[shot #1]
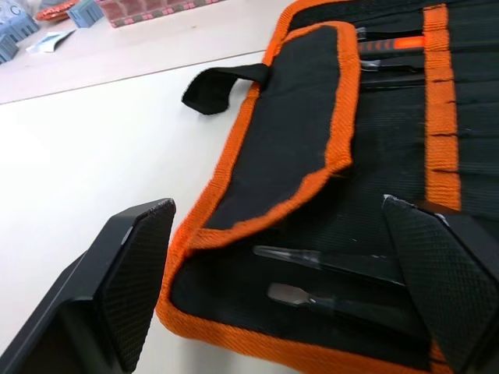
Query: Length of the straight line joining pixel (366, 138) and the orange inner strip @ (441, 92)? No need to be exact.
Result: Roughly 39mm
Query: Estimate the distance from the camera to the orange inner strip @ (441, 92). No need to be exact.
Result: Roughly 131mm
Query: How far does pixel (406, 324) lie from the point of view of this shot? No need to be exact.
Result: Roughly 83mm
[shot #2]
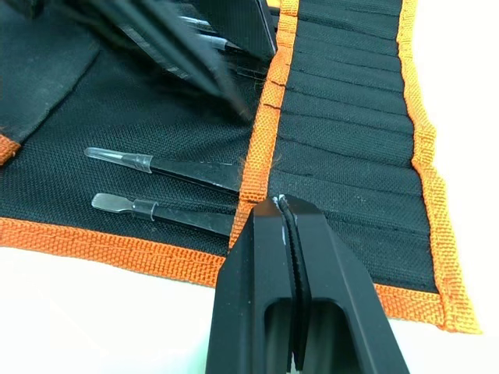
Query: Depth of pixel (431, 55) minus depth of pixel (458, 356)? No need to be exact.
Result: Roughly 70mm
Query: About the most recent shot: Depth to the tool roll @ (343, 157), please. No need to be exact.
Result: Roughly 112mm
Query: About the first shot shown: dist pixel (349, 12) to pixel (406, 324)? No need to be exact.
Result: Roughly 179mm
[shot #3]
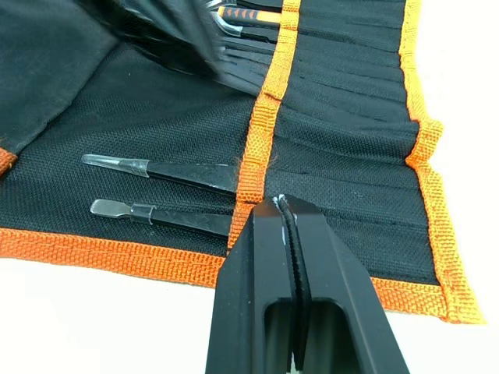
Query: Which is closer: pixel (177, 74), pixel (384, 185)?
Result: Pixel (384, 185)
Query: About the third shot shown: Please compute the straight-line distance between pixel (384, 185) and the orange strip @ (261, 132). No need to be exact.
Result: Roughly 50mm
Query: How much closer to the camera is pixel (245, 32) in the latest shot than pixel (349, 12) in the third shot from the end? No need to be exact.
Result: 40mm
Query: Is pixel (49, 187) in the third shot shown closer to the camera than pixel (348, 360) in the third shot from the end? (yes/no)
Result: No
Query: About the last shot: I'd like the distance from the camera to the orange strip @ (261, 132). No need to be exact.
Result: Roughly 120mm
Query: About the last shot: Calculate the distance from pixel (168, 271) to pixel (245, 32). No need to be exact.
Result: Roughly 116mm
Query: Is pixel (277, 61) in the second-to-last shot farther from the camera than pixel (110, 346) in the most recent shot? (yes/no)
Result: Yes
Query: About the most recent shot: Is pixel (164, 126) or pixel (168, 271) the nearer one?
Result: Pixel (168, 271)
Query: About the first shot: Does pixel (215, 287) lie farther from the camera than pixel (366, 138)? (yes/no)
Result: No
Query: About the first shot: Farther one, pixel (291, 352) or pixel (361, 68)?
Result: Pixel (361, 68)
